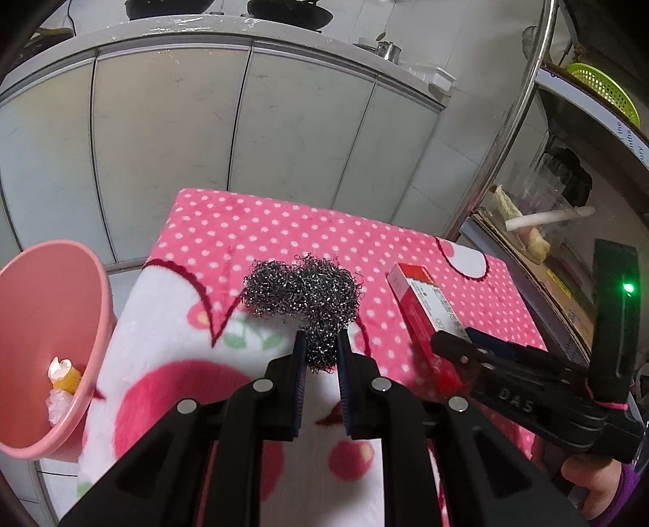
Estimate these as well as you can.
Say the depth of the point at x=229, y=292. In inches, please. 7.5
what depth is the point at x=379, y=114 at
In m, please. 0.693
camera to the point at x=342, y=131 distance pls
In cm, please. 69.3
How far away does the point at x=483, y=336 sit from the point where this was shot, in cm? 17.7
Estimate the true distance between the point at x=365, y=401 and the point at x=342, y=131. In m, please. 0.795
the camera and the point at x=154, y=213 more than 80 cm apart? No.
